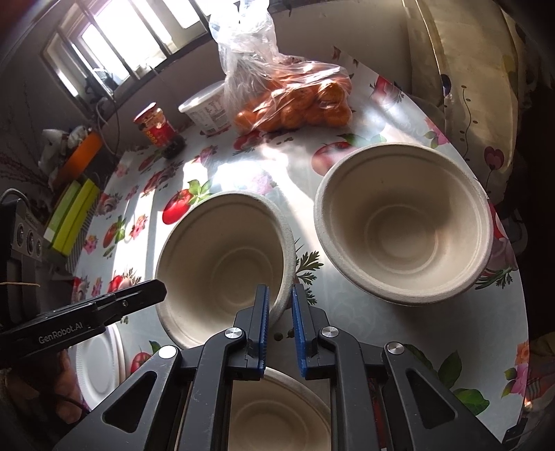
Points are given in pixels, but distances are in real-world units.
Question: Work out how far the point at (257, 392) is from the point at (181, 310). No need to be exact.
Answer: 93 millimetres.

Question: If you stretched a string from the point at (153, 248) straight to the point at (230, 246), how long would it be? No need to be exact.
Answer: 166 millimetres.

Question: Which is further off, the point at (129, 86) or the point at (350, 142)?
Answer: The point at (129, 86).

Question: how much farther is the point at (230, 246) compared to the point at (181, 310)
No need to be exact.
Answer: 36 millimetres.

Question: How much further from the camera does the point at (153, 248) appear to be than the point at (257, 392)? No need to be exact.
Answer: 153 millimetres.

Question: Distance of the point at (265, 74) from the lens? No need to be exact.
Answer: 265 millimetres.

